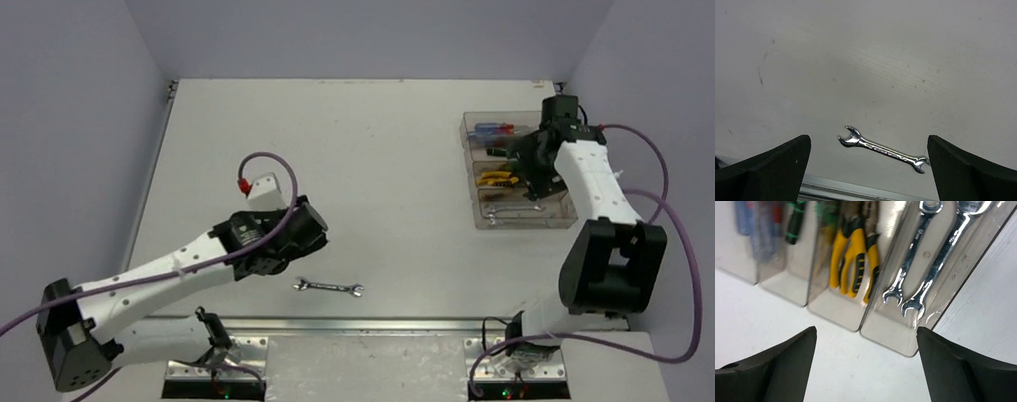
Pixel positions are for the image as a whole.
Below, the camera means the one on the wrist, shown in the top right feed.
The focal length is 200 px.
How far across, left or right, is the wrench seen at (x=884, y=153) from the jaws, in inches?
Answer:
right 0.8
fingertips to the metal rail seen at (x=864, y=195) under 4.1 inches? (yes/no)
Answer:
No.
